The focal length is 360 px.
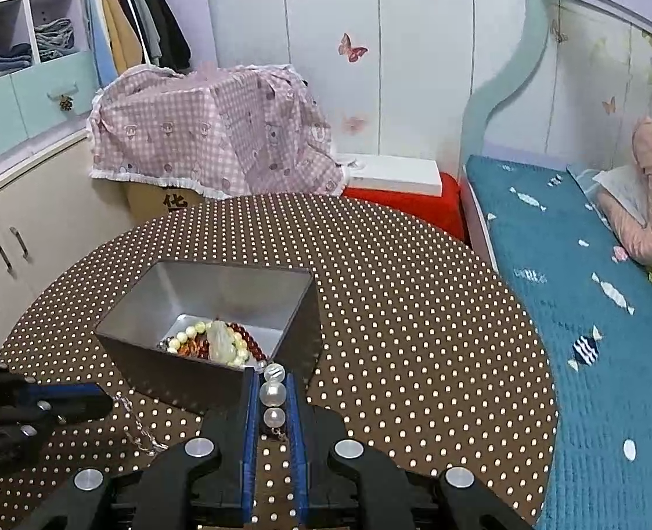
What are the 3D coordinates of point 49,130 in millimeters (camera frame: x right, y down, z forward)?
(-870, -468, 849)

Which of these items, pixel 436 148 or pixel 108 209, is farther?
pixel 436 148

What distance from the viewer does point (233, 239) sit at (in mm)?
438

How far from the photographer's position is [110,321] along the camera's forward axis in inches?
9.15

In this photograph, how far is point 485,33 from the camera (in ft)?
3.823

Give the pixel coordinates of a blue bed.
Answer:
[620,353]

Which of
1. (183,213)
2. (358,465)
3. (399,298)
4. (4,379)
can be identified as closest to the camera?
(358,465)

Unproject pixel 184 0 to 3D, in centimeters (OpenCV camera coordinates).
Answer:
(-56.9, -121.5, 119.5)

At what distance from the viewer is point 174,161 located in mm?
1013

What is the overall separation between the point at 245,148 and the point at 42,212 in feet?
2.196

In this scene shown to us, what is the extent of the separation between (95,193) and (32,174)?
26.6 centimetres

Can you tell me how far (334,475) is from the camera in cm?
7.3

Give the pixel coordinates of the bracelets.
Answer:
(212, 345)

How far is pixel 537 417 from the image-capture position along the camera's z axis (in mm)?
228

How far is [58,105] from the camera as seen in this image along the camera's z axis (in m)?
0.855

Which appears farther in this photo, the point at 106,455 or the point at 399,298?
the point at 399,298

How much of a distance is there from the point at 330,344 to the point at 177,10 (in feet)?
5.451

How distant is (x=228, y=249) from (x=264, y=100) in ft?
3.107

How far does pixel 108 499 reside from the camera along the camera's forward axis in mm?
53
